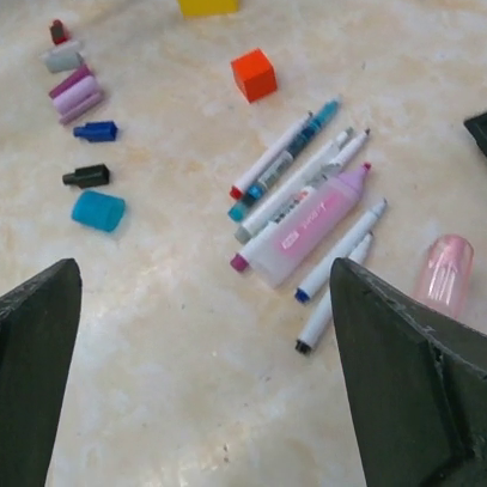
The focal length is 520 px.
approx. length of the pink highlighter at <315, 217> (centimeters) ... 9.9
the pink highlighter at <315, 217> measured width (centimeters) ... 2.5
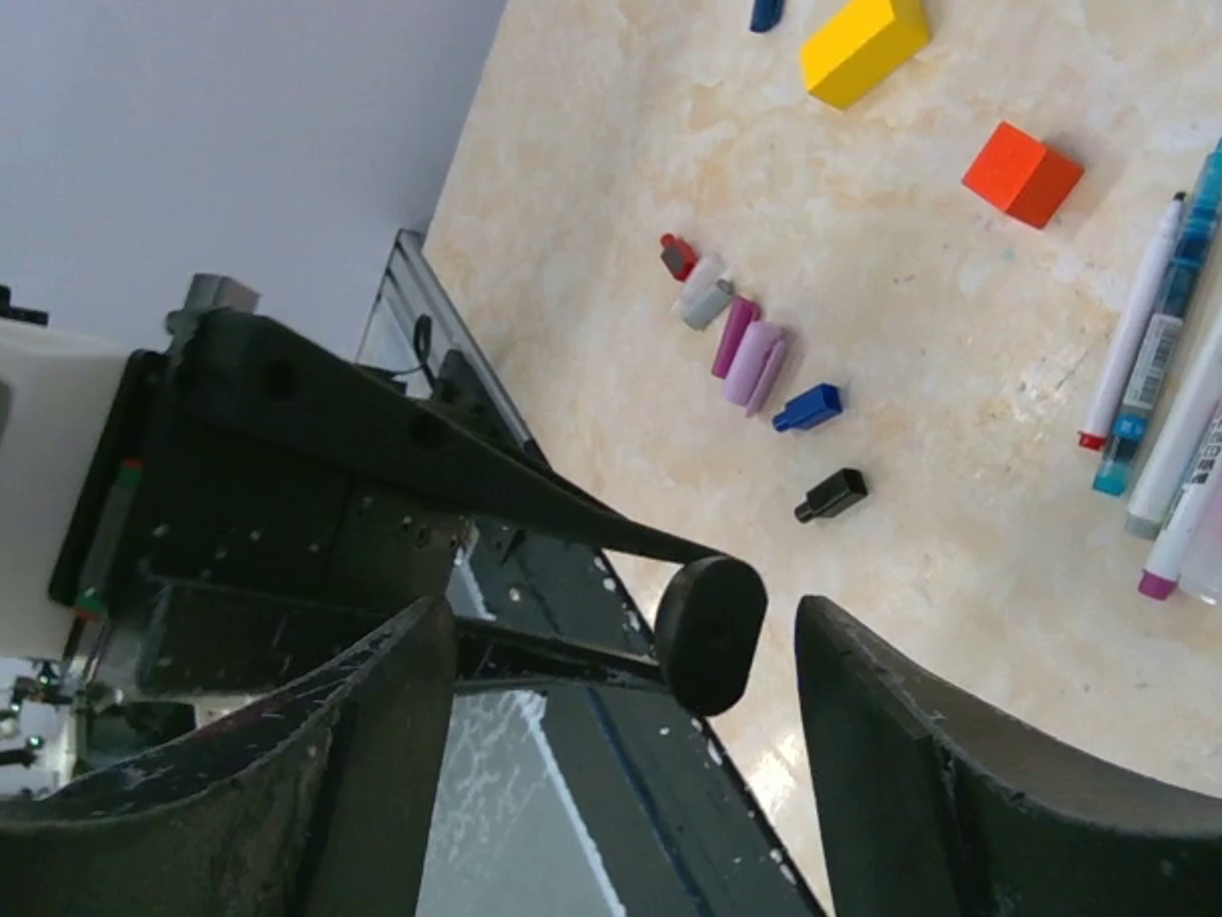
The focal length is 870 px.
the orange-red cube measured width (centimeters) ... 3.4
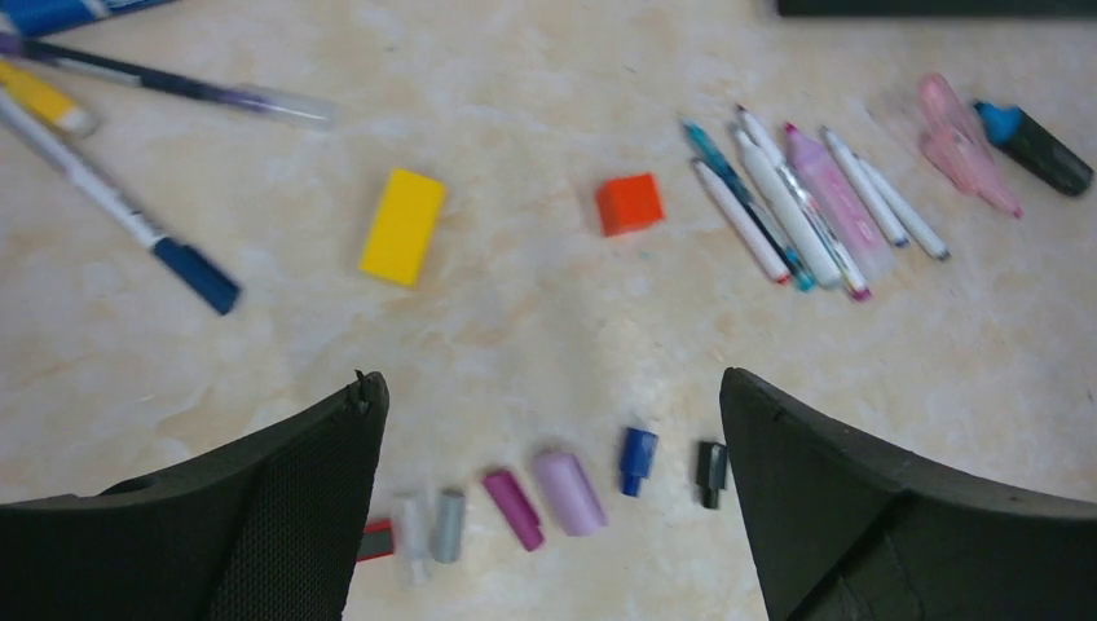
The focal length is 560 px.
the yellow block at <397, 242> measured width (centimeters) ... 2.5
